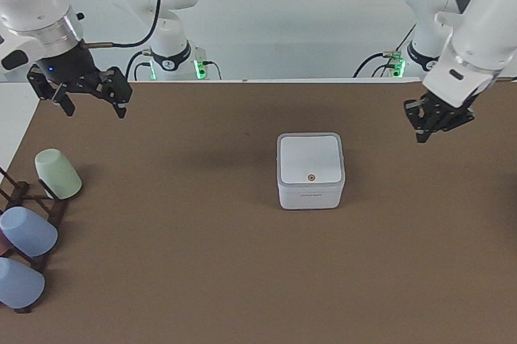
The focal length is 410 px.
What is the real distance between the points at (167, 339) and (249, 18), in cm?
136.7
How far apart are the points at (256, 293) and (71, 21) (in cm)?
60.3
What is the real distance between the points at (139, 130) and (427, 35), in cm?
87.3
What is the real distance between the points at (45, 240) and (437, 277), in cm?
84.6
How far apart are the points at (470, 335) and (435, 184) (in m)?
0.36
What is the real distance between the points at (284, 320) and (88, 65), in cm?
59.1
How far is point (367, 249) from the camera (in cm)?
93.8
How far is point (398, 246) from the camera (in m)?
0.94
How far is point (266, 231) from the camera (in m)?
0.96
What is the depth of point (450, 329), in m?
0.84
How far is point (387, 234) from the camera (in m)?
0.96
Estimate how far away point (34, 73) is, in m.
0.65
